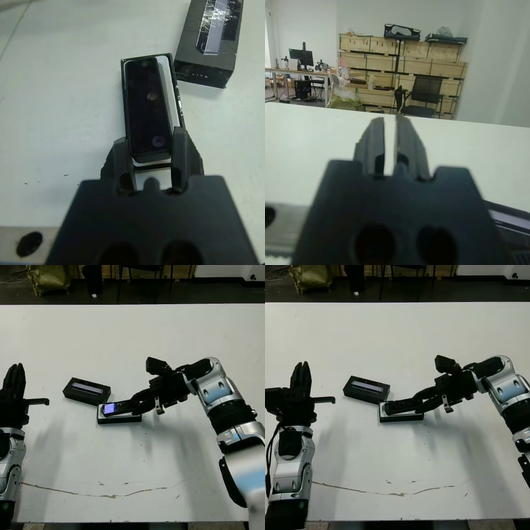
Q: distance from the lid near (211, 39) to the point at (3, 35)? In inches, please.
A: approximately 9.7 inches
Q: How far is it from the point at (61, 187) over to the point at (43, 191)? In inches, please.
A: approximately 0.6 inches
Q: Where along the depth axis is the point at (3, 35), counting from the camera? In inches, please.
A: approximately 8.9 inches
Q: How far away from the viewer does the point at (25, 131) sit? In inches, please.
A: approximately 6.9 inches
Q: I'm trying to figure out if the point at (43, 191) or the point at (174, 56) is closer to the camera. Which?
A: the point at (43, 191)
Q: What's the range from the camera to the lid near (211, 39)? In inches, please.
A: approximately 5.8 inches
Q: what depth is the point at (61, 187) at
In inches, please.
A: approximately 5.9 inches
